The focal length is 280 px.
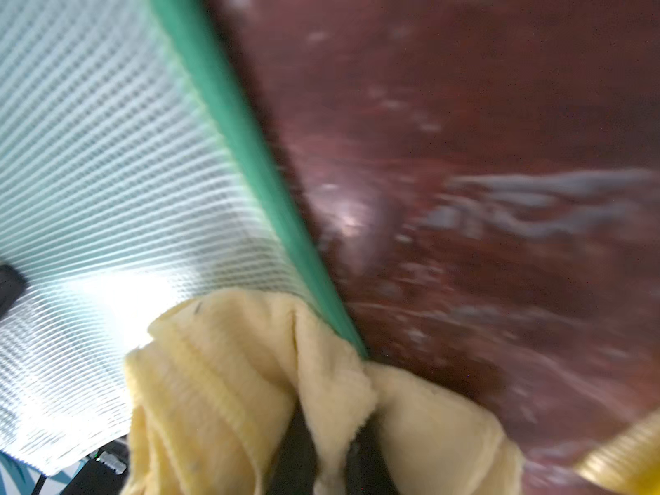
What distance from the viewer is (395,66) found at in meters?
0.05

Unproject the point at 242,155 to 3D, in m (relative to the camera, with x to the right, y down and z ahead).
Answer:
(-0.020, -0.020, 0.063)

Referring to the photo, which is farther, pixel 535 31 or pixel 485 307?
pixel 485 307

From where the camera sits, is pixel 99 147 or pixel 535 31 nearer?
pixel 535 31

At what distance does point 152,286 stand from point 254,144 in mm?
68

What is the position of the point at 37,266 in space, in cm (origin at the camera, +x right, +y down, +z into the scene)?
(-12.9, 0.8, 12.2)

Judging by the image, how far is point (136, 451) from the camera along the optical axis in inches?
3.23

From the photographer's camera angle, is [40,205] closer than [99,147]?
No

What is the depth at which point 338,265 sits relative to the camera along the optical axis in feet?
0.26

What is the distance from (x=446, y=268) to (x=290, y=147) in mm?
46

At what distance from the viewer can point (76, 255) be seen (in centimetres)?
10.5

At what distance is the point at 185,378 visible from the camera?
7.4 centimetres

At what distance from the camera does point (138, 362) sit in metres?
0.08

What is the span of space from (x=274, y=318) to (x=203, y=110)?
2.09 inches

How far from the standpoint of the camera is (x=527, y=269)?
0.06 metres

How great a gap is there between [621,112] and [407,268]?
0.05 meters

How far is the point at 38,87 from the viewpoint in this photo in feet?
0.22
